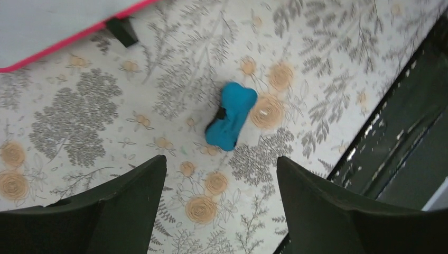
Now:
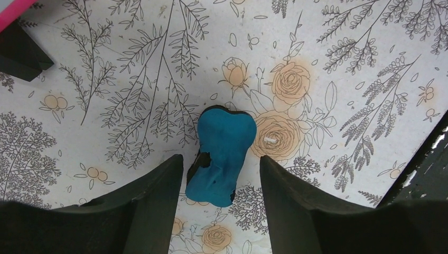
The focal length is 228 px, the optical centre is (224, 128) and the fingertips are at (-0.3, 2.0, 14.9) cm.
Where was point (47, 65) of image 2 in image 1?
[133, 42]
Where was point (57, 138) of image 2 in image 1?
[124, 90]
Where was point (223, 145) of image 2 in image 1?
[235, 105]
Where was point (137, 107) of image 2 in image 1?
[182, 77]
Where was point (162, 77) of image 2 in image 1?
[202, 61]
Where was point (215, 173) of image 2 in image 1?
[226, 125]
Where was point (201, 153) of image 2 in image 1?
[221, 108]
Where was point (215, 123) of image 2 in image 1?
[233, 91]
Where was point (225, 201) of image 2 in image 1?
[229, 146]
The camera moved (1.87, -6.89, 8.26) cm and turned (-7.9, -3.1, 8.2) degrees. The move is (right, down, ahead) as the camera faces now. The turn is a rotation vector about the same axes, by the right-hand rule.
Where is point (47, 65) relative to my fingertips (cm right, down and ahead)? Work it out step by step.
Same point in image 1: (133, 42)
Lens distortion: small
Without the rotation = (133, 42) rotated by (7.9, 3.1, -8.2) degrees = (128, 20)
Disparity in x = 128 − 47 = 81 px
Pixels from centre = 128 − 224 = -96 px
Depth = (focal length × move right − pixels from centre × move ahead) / disparity = (228 × 1.87 − (-96) × 8.26) / 81 = (426.36 − (-792.96)) / 81 = 1219.32 / 81 = 15.1 cm
Right of the camera ≈ -11.9 cm
Down from the camera ≈ -4.3 cm
From the fingertips = (right, down, depth) − fingertips = (-11.9, -4.3, 15.1) − (-0.3, 2.0, 14.9) = (-11.6, -6.3, 0.2) cm
Between the fingers? no
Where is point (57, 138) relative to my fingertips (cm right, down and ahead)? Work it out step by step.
Same point in image 1: (124, 90)
Lens distortion: small
Without the rotation = (124, 90) rotated by (7.9, 3.1, -8.2) degrees = (129, 72)
Disparity in x = 129 − 57 = 72 px
Pixels from centre = 129 − 224 = -95 px
Depth = (focal length × move right − pixels from centre × move ahead) / disparity = (228 × 1.87 − (-95) × 8.26) / 72 = (426.36 − (-784.7)) / 72 = 1211.06 / 72 = 16.8 cm
Right of the camera ≈ -12.5 cm
Down from the camera ≈ 0.7 cm
From the fingertips = (right, down, depth) − fingertips = (-12.5, 0.7, 16.8) − (-0.3, 2.0, 14.9) = (-12.2, -1.3, 1.9) cm
Between the fingers? no
